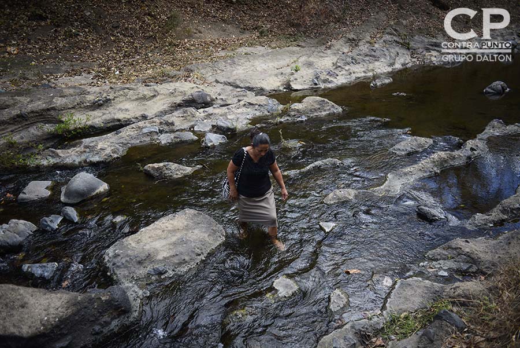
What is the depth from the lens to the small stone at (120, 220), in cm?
643.0
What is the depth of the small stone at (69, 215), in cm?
649.2
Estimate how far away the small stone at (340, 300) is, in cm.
447.7
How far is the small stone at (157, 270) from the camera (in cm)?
497.7
